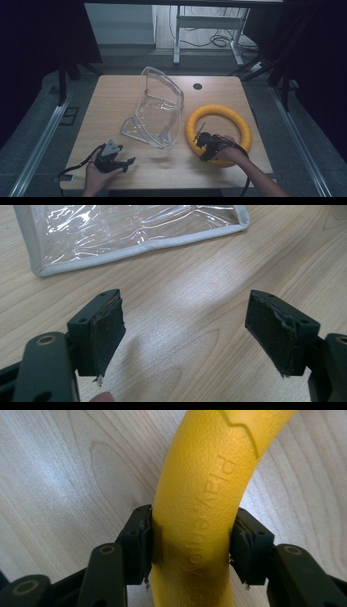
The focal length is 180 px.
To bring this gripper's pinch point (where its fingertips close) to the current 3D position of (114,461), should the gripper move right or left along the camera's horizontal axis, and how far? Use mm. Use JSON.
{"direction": "left", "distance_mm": 45}

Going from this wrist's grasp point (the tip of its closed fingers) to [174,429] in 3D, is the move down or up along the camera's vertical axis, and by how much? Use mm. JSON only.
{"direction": "up", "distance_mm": 53}

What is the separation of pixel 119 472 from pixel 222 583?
8.3 cm

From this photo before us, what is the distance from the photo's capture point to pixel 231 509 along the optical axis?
0.226 ft

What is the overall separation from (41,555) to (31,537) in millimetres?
14

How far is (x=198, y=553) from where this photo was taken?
0.069m

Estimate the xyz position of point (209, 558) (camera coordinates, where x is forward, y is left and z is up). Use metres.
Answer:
(0.070, -0.014, -0.020)

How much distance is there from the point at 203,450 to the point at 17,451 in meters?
0.114

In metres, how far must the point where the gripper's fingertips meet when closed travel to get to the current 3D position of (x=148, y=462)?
0.042

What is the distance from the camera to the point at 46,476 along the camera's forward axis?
10.9 cm

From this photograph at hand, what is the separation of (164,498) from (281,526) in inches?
3.37

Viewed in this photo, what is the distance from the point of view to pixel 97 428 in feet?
0.343

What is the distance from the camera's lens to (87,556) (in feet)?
0.387

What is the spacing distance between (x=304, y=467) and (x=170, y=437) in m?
0.083

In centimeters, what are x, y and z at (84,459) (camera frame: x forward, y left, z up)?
(10.7, 5.4, 2.9)

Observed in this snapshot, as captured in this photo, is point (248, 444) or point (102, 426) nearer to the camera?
point (248, 444)

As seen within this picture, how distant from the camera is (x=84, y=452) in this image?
107mm

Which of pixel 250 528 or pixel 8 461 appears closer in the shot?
pixel 250 528

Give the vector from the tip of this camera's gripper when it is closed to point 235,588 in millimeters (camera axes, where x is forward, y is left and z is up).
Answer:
(8, -33, -48)

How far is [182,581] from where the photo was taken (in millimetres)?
72

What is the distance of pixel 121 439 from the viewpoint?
0.105 m

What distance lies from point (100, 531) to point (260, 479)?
0.106 m

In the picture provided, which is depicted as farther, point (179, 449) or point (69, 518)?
point (69, 518)

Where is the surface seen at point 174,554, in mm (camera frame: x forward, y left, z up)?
(71, -1, -19)

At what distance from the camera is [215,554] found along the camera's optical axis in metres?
0.071
